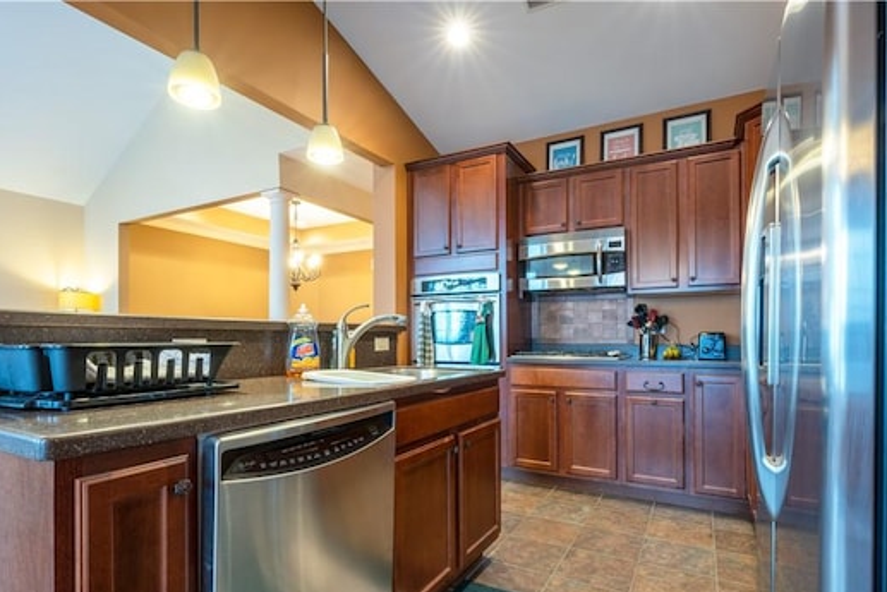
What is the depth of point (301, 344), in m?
1.822
